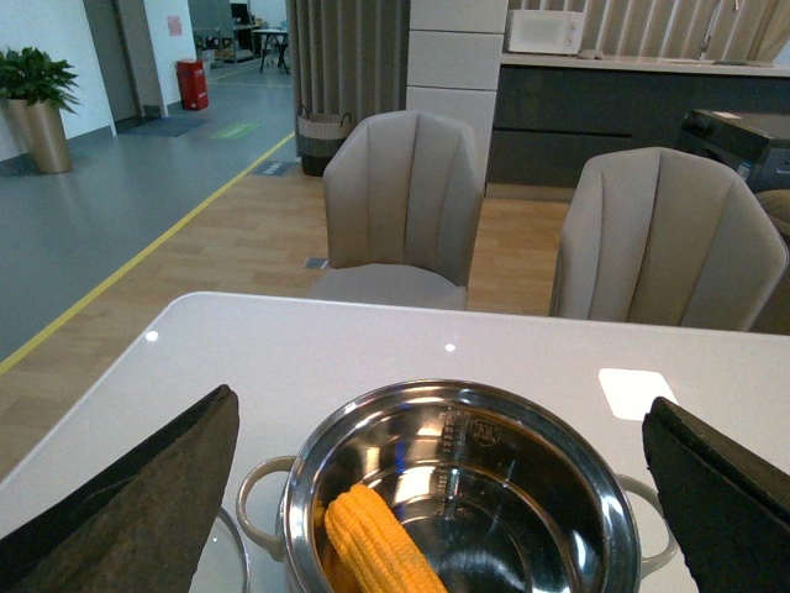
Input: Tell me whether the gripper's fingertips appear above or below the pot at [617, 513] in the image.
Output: above
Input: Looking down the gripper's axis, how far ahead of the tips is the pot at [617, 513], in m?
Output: 0.144 m
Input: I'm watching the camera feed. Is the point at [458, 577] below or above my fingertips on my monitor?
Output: below
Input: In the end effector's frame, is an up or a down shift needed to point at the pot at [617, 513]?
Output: down
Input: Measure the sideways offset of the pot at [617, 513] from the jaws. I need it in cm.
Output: 14.7 cm right
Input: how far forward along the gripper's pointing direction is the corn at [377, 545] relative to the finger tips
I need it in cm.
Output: 13.2 cm
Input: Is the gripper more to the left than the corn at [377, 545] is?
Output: no
